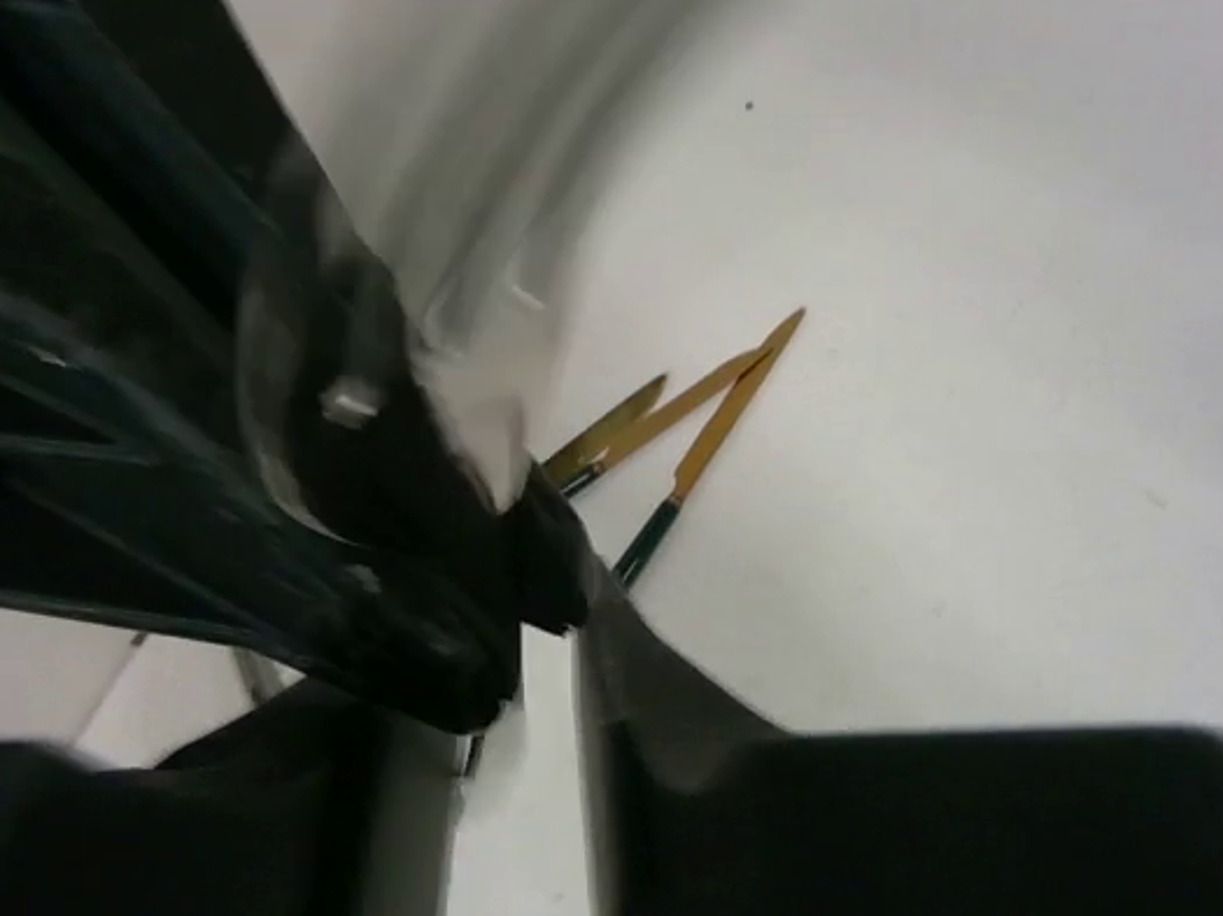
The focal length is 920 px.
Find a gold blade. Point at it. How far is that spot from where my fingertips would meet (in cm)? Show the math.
Where the fingertips would meet: at (522, 576), depth ≈ 14.9 cm
Gold blade: at (744, 392), depth ≈ 45.9 cm
Ahead = object depth − fingertip depth = 45.9 − 14.9 = 31.0 cm
Right of the fingertips ≈ 10.0 cm
Down from the fingertips ≈ -5.1 cm
Total distance = √(ahead² + right² + down²) = √(31.0² + 10.0² + (-5.1)²) = 33.0 cm
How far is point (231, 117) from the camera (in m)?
0.078
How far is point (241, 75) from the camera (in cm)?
8.0
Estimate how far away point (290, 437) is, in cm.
7.3
